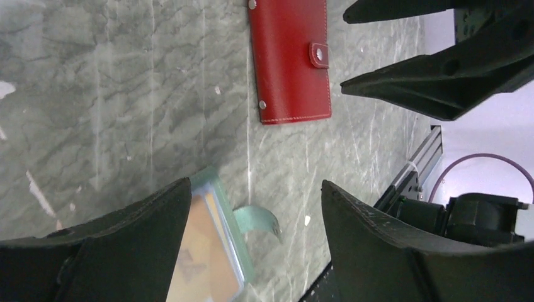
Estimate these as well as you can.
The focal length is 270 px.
Measure the gap from the fingertips to the open teal holder at (x=214, y=251). Reply in plain English. -> From the fingertips, the distance to the open teal holder at (x=214, y=251) comes to 7.2 centimeters.
